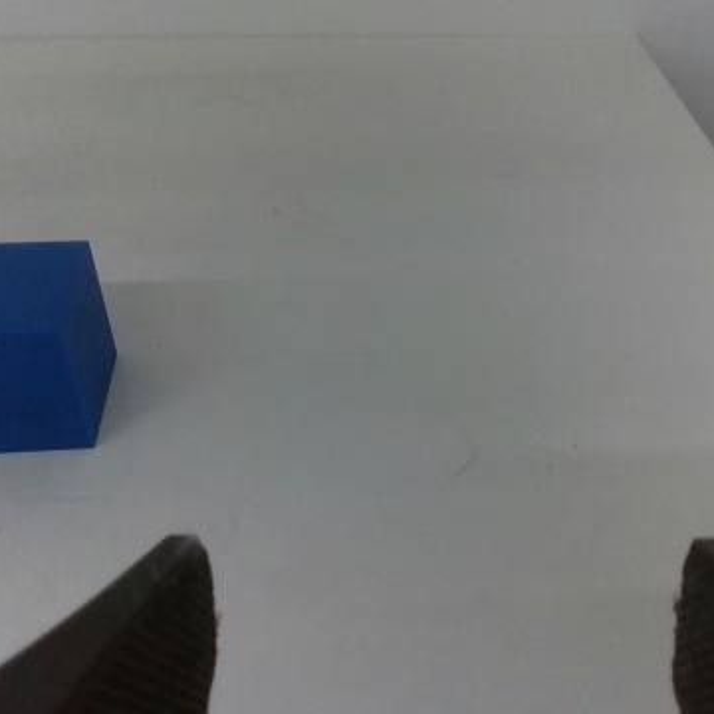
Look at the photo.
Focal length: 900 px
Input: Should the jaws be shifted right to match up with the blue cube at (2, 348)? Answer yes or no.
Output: No.
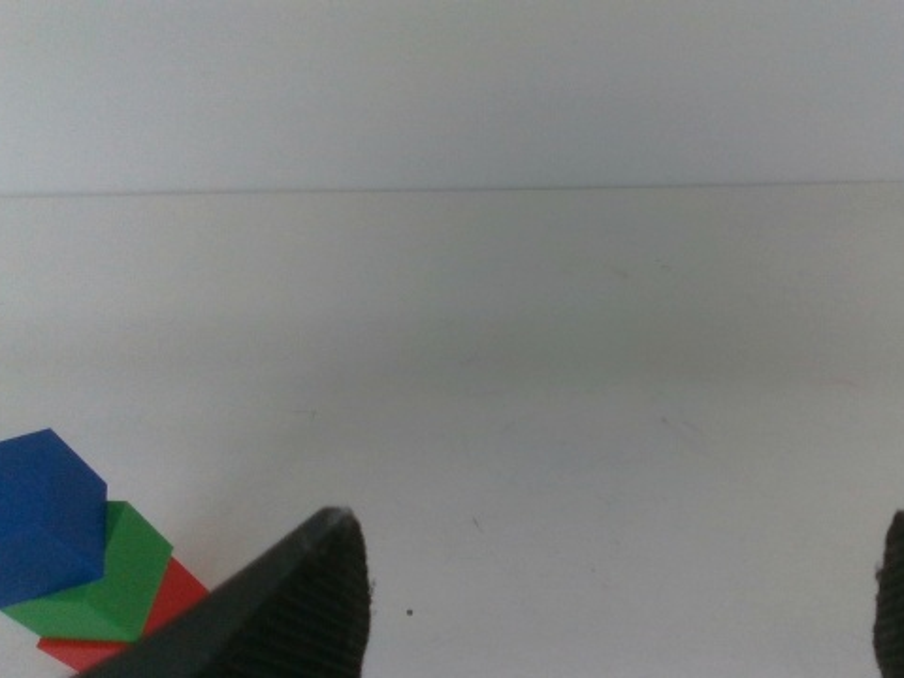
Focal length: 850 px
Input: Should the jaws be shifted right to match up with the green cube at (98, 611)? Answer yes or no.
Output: No.
